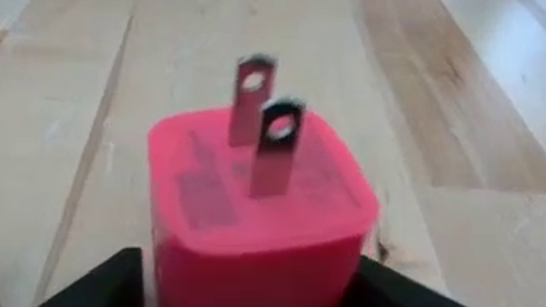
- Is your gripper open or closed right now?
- It looks partly open, with its dark fingers on either side of an object.
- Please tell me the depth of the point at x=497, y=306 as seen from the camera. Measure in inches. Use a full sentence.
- Relative to the camera, the point at x=497, y=306 sits at a depth of 4.7 in.
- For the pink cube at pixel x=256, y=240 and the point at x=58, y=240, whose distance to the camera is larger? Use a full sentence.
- Given the pink cube at pixel x=256, y=240 and the point at x=58, y=240, the farther one from the lens is the point at x=58, y=240.
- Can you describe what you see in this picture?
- A bright pink, cube-shaped plug with two flat metal prongs pointing up sits between two dark gripper fingers, with a light wooden surface behind it.
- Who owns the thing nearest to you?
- I can't tell who owns it from a photo.
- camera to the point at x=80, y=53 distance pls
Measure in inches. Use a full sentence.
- The point at x=80, y=53 has a depth from the camera of 7.2 in.
